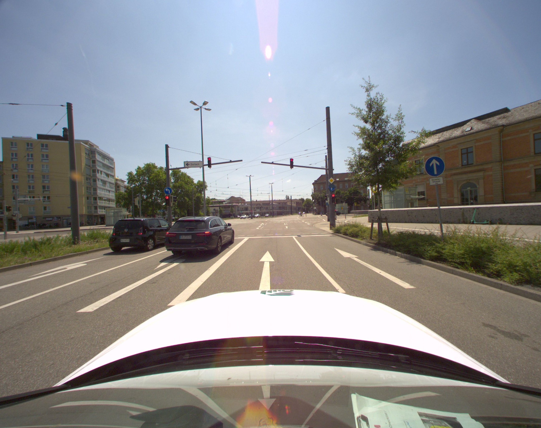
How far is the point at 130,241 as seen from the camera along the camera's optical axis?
338 inches

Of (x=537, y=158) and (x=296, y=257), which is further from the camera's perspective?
(x=537, y=158)

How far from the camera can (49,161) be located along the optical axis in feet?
174

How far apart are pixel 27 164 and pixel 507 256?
3316 inches

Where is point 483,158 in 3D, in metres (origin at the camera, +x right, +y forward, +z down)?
(27.44, 26.51, -6.95)

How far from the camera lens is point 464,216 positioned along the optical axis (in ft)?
49.7

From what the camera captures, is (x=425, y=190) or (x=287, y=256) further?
(x=425, y=190)

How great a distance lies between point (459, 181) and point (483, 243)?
1258 inches

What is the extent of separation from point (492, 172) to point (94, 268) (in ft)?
129

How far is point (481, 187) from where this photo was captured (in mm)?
26664

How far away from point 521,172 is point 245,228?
33.5m

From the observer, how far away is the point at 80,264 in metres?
6.73

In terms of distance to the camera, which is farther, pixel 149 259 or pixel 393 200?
pixel 393 200

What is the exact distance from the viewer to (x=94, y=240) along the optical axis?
1132cm

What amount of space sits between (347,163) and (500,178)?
28.7 meters

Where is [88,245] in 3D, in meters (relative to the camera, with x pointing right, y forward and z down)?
(-8.51, 9.28, 1.49)

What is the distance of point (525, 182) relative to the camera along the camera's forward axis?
24.1m

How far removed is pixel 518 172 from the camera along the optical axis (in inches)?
965

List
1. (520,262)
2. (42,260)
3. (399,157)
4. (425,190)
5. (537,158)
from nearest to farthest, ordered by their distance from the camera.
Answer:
(520,262), (42,260), (399,157), (537,158), (425,190)

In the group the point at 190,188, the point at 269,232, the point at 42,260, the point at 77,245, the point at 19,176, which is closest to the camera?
the point at 42,260

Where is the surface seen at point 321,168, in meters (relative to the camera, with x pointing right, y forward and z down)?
(4.20, 17.96, -3.89)

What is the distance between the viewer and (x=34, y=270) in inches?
238

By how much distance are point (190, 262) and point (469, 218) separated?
750 inches
